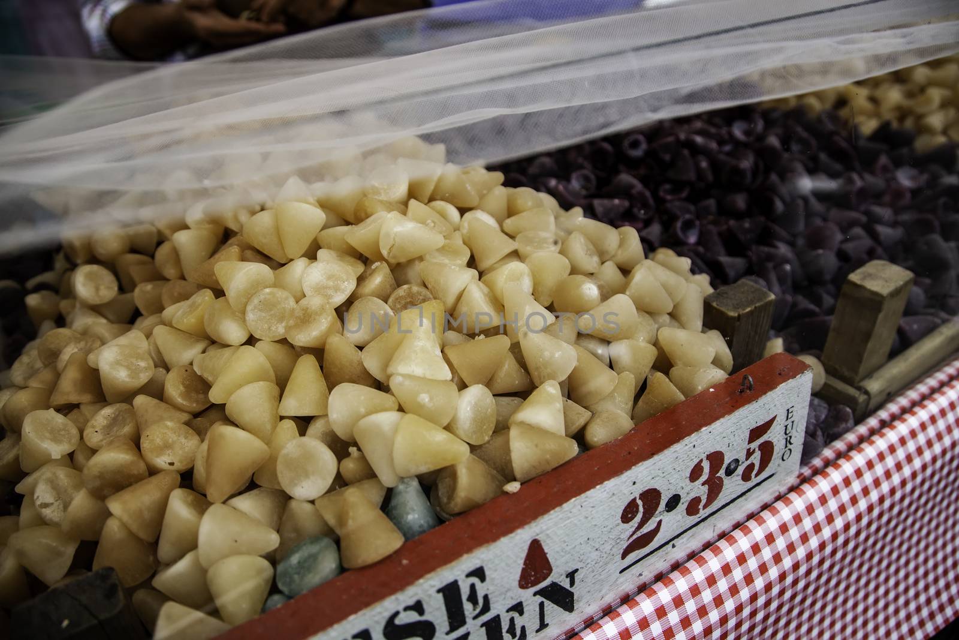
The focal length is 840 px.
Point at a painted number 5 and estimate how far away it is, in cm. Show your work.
Location: (760, 449)
Edge pixels: (747, 481), (769, 418)
Span in the image = √((769 − 747)² + (481 − 418)²) = 67 px
Physical span ≈ 2.6 cm
Distance from the camera = focal length × physical span / span in the image = 840 × 2.6 / 67 = 32.6 cm
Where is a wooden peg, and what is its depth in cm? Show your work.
Location: (866, 321)
Edge pixels: (840, 379), (891, 263)
Span in the image = √((891 − 840)² + (379 − 263)²) = 127 px
Physical span ≈ 5.8 cm
Distance from the camera = focal length × physical span / span in the image = 840 × 5.8 / 127 = 38.4 cm
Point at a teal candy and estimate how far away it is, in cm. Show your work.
Location: (308, 566)
Edge pixels: (278, 586), (335, 545)
Span in the image = √((335 − 278)² + (586 − 545)²) = 70 px
Physical span ≈ 2.2 cm
Distance from the camera = focal length × physical span / span in the image = 840 × 2.2 / 70 = 26.4 cm
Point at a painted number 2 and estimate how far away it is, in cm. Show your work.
Location: (645, 516)
Edge pixels: (626, 558), (651, 489)
Span in the image = √((651 − 626)² + (558 − 489)²) = 73 px
Physical span ≈ 2.6 cm
Distance from the camera = focal length × physical span / span in the image = 840 × 2.6 / 73 = 29.9 cm
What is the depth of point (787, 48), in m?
0.373
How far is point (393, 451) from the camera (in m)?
0.278
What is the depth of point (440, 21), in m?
0.417
